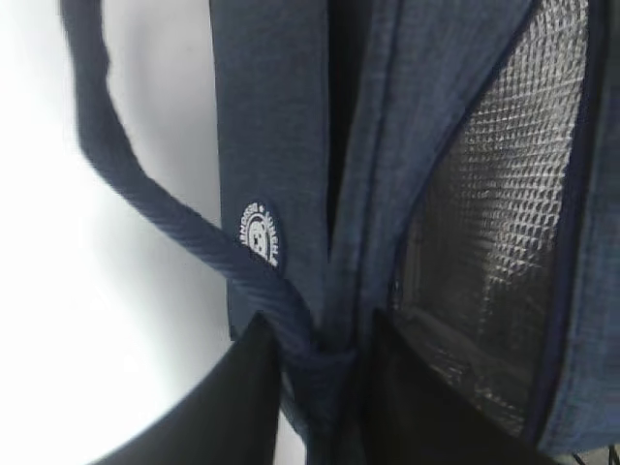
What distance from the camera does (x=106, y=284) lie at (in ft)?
0.849

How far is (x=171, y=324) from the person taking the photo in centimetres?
27.0

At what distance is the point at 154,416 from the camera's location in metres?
0.273

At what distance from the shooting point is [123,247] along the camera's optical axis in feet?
0.850

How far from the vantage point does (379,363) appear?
9.3cm

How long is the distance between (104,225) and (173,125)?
65mm

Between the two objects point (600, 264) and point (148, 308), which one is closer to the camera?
point (600, 264)

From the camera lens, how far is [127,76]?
0.822 ft

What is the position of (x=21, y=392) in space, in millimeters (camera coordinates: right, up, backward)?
(-151, -93, -252)

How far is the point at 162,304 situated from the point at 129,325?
0.066 ft

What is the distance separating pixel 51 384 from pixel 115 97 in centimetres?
15.6

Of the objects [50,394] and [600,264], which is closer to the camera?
[600,264]

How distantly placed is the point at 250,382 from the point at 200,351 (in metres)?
0.205

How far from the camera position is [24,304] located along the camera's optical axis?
0.816 feet

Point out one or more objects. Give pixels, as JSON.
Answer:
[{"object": "lunch bag", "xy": [281, 146]}]

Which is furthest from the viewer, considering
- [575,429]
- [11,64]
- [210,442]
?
[11,64]

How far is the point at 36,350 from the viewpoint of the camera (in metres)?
0.252

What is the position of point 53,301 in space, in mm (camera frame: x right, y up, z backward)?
(-134, -45, -253)
